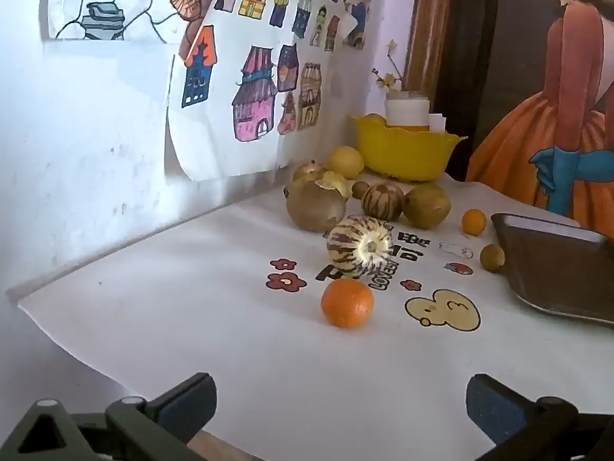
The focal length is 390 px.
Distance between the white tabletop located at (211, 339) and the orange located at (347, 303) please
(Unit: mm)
It's about 87 millimeters.
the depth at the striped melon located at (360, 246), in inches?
Roughly 11.9 inches.
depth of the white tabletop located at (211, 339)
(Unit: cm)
The camera is 22.5 centimeters from the white tabletop located at (211, 339).
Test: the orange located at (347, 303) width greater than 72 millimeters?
No
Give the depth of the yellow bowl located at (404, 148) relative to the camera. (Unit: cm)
Its depth is about 63.4 centimeters.
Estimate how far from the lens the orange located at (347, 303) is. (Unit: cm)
Roughly 24.8 centimeters.
